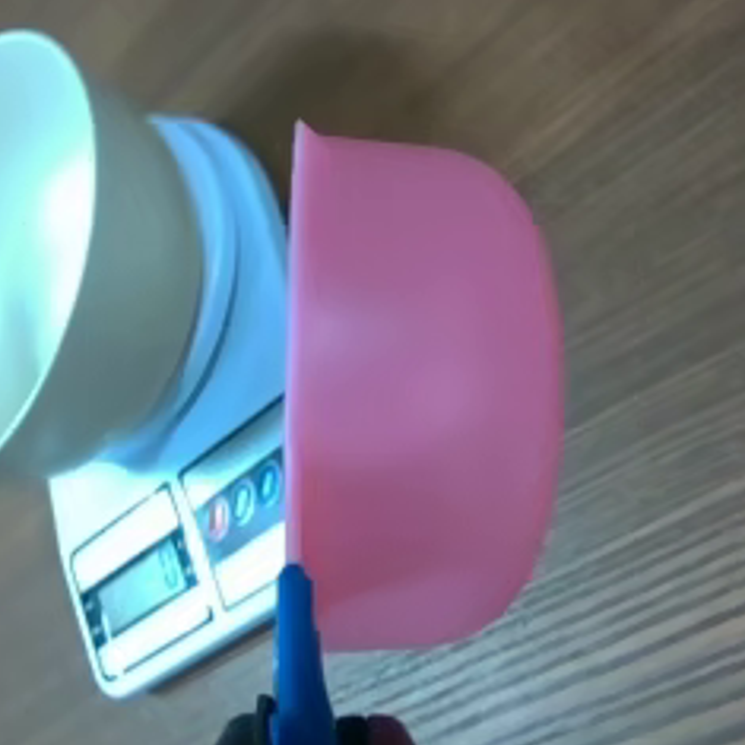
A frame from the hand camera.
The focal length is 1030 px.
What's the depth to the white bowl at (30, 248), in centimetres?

42.8 centimetres.

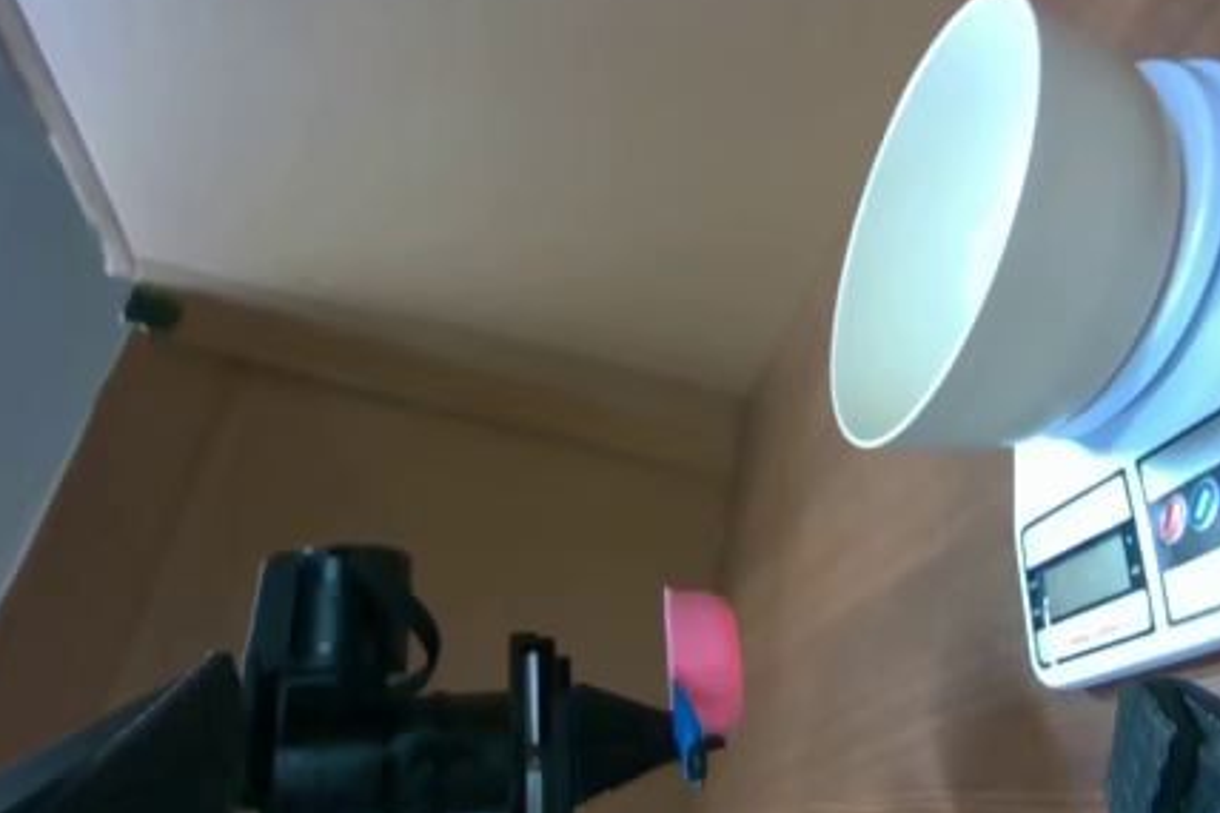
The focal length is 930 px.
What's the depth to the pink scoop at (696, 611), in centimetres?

45.1 centimetres.

